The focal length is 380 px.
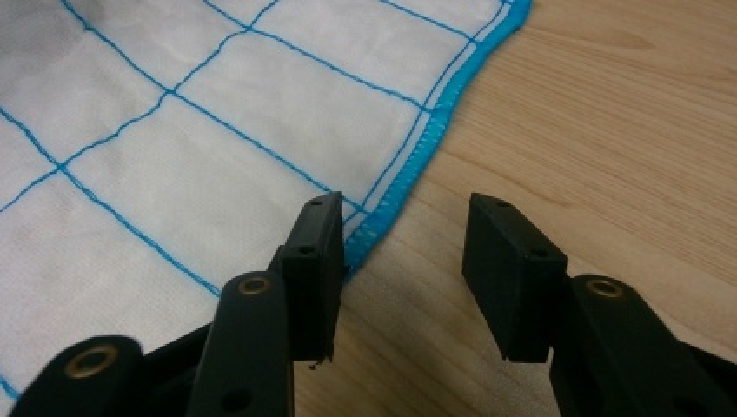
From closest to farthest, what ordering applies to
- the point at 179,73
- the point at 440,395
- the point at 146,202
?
the point at 440,395 → the point at 146,202 → the point at 179,73

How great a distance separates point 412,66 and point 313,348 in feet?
0.39

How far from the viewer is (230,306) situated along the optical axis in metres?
0.06

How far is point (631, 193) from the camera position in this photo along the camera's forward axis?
0.406ft

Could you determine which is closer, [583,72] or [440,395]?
[440,395]

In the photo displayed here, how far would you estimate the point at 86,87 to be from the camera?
14.7 centimetres

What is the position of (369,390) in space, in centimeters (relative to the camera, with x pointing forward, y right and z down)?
(9.6, 0.0, 4.7)

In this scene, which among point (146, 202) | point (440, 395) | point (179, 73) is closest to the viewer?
point (440, 395)

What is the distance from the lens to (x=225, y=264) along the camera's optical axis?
112mm

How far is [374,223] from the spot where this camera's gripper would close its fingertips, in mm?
9

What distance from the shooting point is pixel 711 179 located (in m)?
0.13

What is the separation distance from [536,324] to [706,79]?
0.486 feet

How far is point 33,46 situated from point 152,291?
13.1 centimetres

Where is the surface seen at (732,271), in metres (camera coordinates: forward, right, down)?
(0.111, 0.108, 0.019)

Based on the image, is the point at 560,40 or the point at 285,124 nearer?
the point at 285,124

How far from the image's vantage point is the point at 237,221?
0.391ft

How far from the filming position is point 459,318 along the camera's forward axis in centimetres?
10.5

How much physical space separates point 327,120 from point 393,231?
50 millimetres

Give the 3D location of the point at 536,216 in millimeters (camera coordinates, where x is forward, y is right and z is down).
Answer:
(120, 54, 3)

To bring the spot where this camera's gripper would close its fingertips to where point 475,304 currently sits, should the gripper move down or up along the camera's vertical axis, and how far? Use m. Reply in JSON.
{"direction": "down", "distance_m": 0.021}

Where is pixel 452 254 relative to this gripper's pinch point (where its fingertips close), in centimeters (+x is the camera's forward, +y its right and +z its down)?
(0.2, 1.7, 0.7)

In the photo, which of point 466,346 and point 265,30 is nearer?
point 466,346

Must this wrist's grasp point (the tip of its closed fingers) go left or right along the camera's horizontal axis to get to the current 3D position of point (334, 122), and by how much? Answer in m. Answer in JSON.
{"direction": "left", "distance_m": 0.021}

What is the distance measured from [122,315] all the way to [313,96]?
0.315 feet

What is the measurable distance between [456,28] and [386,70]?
0.04m

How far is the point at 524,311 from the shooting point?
0.231 ft

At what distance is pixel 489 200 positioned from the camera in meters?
0.09
